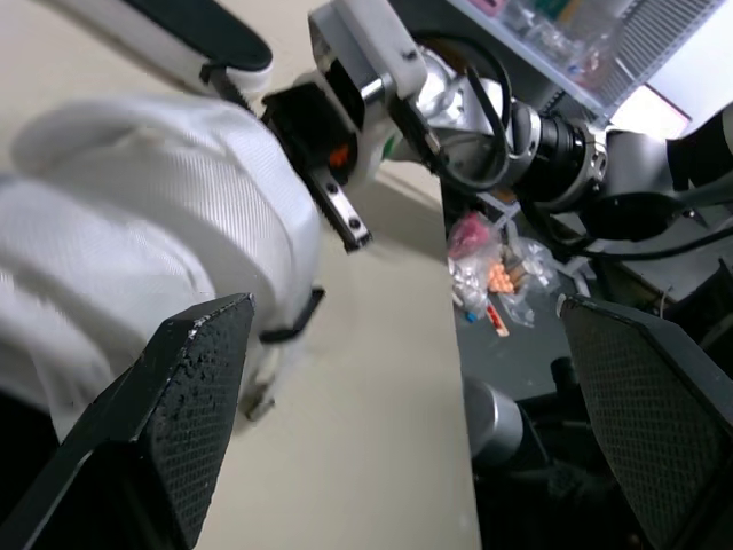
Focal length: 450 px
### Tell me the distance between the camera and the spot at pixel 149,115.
12.3 cm

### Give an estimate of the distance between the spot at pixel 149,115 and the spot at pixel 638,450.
13.8 cm

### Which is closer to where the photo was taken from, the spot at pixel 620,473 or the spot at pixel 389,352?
the spot at pixel 620,473

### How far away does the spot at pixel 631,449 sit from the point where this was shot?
7.6 cm

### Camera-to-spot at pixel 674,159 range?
31.3 cm

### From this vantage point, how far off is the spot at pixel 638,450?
7.4 cm

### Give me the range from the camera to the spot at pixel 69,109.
13.0 cm

